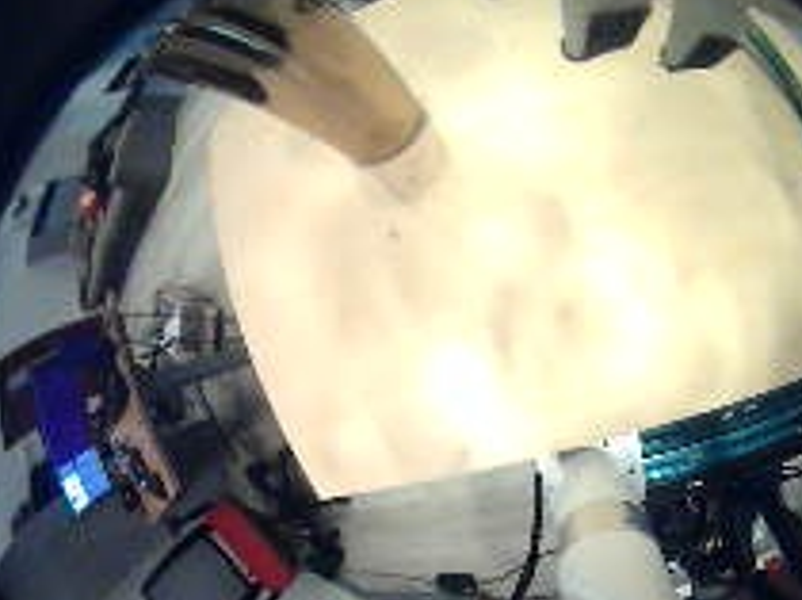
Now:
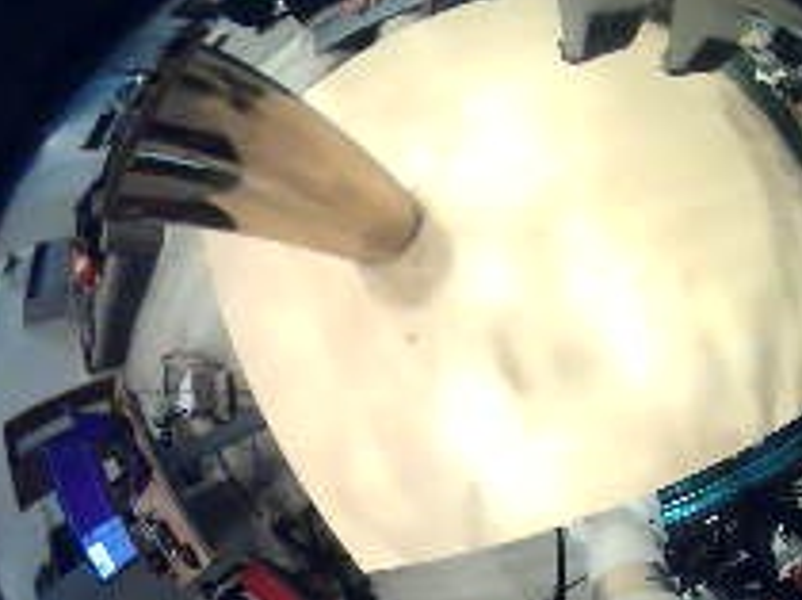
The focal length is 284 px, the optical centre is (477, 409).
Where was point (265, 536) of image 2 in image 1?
[239, 480]
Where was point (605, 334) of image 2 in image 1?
[599, 257]
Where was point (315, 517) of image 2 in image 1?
[290, 459]
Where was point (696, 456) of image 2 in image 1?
[690, 401]
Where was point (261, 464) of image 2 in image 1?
[242, 404]
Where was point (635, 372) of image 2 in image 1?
[627, 301]
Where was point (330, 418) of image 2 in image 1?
[309, 325]
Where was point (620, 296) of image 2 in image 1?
[617, 223]
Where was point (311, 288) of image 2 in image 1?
[311, 194]
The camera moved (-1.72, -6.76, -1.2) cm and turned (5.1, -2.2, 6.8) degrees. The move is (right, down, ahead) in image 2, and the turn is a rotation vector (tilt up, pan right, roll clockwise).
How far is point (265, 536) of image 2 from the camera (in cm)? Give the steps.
In image 1: (239, 480)
Lens distortion: too large to triangulate
Estimated depth ≈ 159.0 cm
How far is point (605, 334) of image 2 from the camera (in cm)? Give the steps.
In image 1: (599, 257)
Lens distortion: too large to triangulate
Estimated depth ≈ 27.6 cm
